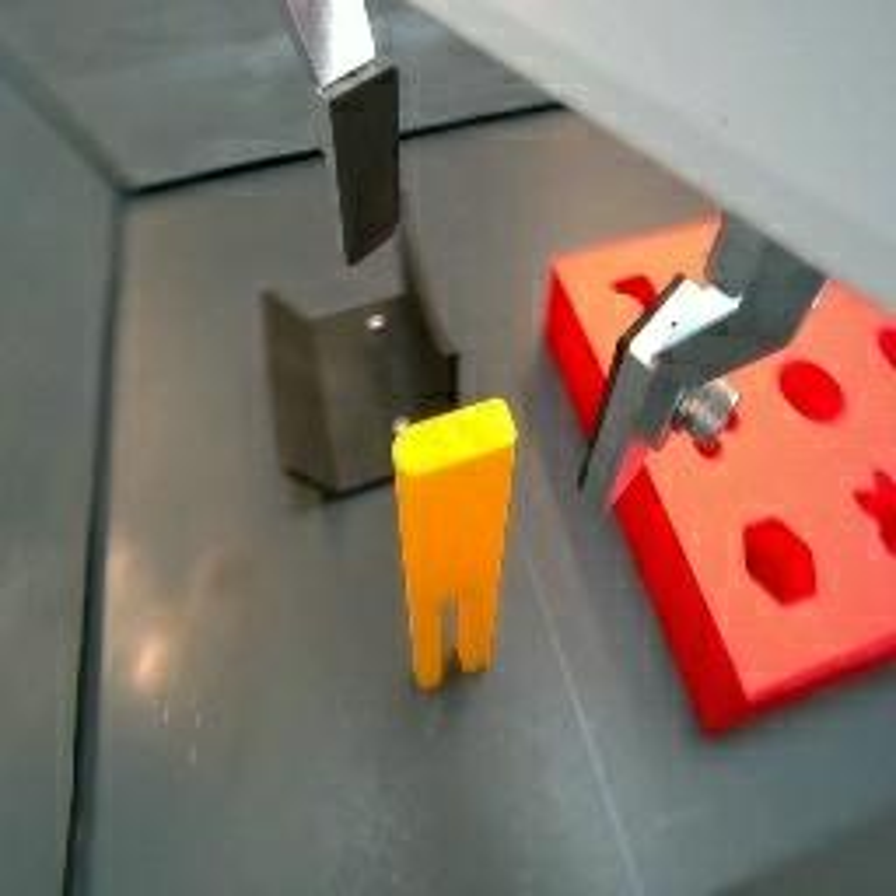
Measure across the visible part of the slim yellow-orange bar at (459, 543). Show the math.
Real size ≈ 3.8 cm
Endpoints: (405, 549), (503, 540)
Size in pixels = √((503 − 405)² + (549 − 540)²) = 98 px
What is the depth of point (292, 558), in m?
0.33
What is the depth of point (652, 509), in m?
0.29
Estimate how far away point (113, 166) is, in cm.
48.0
